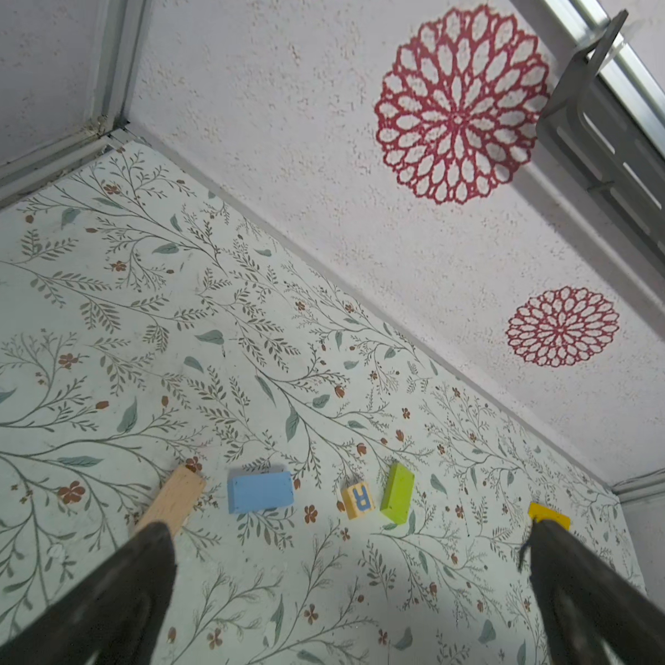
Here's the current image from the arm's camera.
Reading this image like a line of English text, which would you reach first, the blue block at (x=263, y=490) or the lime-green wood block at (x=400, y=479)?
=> the blue block
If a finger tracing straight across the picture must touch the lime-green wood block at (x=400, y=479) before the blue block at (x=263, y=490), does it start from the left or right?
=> right
